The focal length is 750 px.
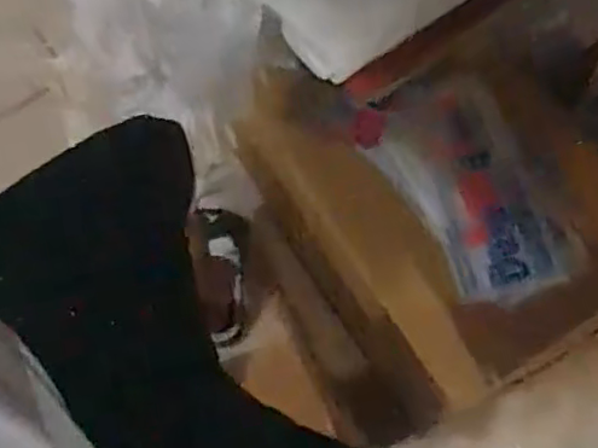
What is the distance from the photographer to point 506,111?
774 millimetres

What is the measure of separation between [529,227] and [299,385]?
583mm

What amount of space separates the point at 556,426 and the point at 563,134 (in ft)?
1.807

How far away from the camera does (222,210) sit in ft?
4.214

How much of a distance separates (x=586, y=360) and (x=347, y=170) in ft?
1.694

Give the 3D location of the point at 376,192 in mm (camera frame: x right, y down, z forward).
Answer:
(86, -35, 828)

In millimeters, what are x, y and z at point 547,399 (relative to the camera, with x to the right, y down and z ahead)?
(375, 264, 1131)

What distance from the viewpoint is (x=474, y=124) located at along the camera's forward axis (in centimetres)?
79.1

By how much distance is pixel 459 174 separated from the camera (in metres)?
0.800

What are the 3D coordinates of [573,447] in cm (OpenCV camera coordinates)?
(40.3, 32.9, 110.7)

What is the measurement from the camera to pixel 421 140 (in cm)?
81.3

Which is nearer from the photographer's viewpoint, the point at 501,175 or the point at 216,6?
the point at 216,6

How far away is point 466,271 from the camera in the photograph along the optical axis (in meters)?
0.789

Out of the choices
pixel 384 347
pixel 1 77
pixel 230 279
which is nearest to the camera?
pixel 384 347

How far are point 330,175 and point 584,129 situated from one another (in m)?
0.268

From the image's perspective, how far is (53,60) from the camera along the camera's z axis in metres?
1.457

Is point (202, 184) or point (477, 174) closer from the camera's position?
point (477, 174)

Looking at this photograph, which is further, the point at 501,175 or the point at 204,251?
the point at 204,251

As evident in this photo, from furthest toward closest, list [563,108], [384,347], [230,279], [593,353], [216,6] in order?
[230,279] → [593,353] → [384,347] → [563,108] → [216,6]

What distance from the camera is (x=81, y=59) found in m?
1.455

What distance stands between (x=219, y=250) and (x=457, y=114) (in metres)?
0.577

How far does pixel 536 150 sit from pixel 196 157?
686 mm

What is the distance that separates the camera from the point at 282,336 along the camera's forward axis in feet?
4.063
